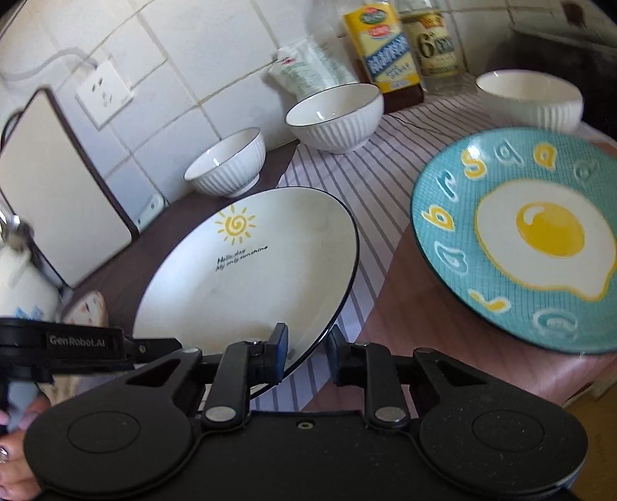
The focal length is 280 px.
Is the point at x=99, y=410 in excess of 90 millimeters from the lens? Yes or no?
No.
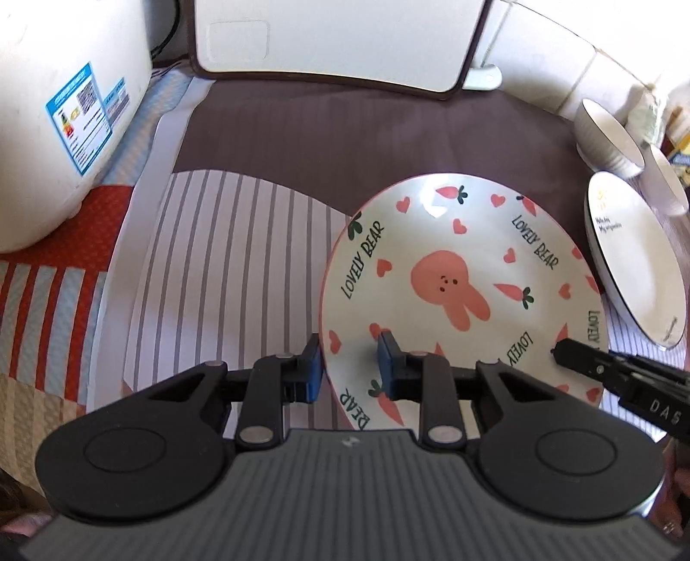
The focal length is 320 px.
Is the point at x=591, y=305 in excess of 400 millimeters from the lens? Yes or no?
No.
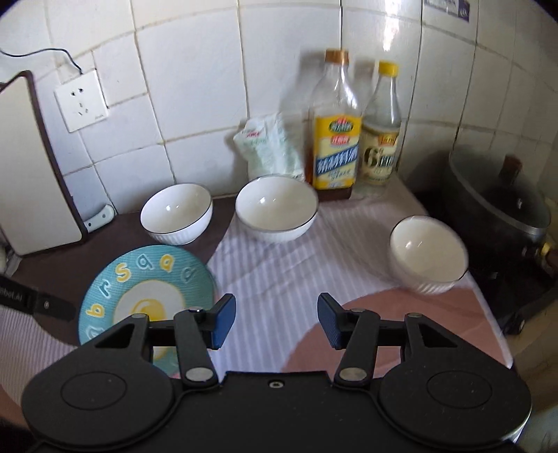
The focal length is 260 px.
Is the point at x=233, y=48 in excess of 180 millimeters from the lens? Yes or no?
Yes.
